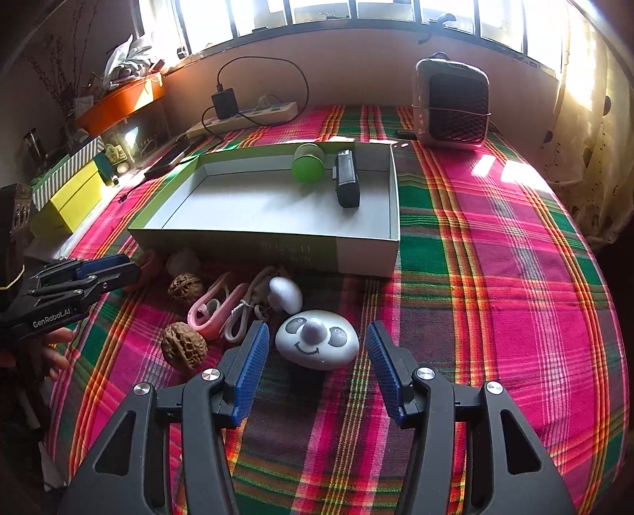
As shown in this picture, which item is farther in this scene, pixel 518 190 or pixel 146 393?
pixel 518 190

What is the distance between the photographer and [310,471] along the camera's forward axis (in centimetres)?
9.2

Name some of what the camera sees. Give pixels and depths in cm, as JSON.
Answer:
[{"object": "smiley-face stone", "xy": [317, 343], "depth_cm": 11.8}]

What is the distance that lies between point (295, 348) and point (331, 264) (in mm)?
65

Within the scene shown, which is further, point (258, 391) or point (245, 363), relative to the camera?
point (258, 391)

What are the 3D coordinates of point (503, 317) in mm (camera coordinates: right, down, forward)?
(129, 36, 128)

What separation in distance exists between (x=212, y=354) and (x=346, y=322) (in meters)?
0.089

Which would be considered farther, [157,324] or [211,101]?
[211,101]

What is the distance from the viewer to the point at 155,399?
0.061 meters

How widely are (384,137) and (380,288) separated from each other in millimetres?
267

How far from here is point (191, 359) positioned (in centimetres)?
12.2

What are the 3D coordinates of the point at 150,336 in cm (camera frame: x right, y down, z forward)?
(-12.9, 5.5, 15.3)

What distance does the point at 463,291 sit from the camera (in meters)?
0.147

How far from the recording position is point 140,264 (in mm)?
185

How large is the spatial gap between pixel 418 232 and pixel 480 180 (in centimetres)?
14.3

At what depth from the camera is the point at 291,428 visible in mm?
109

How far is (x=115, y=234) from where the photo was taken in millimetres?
260

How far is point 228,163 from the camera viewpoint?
0.278 meters
